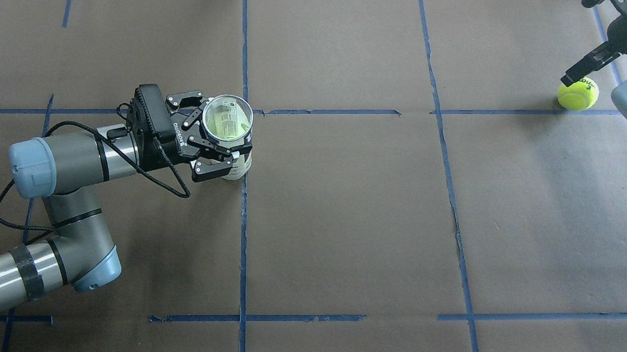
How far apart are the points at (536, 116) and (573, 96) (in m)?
0.07
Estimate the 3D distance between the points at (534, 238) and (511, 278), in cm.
8.9
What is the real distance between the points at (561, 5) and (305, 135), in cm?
67.2
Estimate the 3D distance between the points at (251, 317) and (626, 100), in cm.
66.5
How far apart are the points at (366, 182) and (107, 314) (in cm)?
53.4
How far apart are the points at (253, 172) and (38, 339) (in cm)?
47.3
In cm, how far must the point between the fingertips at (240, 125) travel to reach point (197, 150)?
9.2
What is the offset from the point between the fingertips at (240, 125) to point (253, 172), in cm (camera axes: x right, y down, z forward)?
2.0, 7.8, 15.2
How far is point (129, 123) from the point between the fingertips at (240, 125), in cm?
18.5
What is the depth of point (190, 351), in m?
0.74
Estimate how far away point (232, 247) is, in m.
0.80
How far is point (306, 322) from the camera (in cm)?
75.5
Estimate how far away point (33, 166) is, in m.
0.54
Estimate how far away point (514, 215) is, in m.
0.82
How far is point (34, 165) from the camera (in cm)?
54.0
